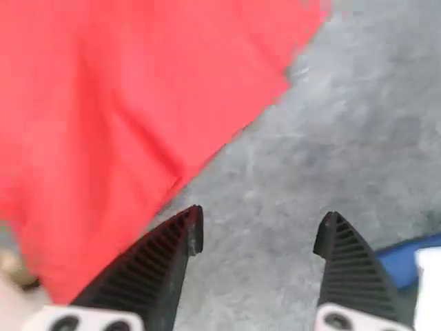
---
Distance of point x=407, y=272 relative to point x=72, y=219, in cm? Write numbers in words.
twenty-three centimetres

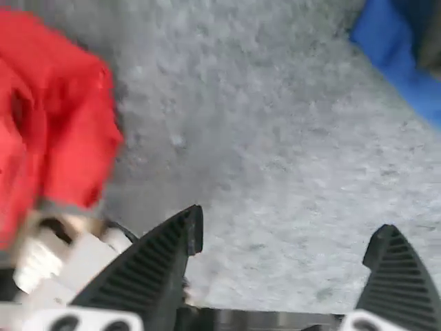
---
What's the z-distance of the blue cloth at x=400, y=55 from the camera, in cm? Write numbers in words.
sixteen centimetres

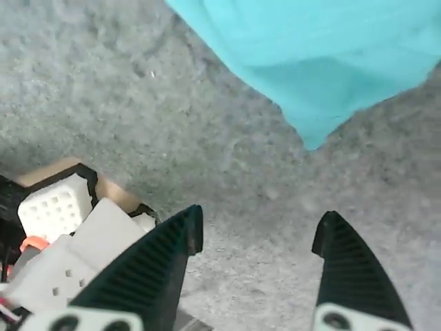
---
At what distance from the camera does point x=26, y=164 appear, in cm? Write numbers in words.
twenty-three centimetres

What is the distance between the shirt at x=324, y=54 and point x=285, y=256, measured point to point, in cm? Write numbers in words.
fifteen centimetres

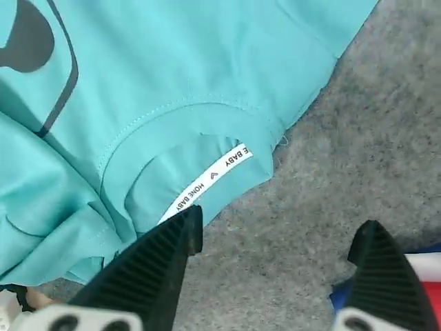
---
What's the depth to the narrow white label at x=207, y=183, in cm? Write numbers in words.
twenty-one centimetres

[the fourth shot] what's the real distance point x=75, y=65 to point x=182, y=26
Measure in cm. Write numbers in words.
six centimetres

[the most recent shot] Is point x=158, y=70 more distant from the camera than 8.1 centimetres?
yes

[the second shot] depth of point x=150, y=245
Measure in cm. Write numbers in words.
ten centimetres

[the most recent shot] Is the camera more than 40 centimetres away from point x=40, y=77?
no

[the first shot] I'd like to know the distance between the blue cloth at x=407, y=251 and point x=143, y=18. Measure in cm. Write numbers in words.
twenty-three centimetres

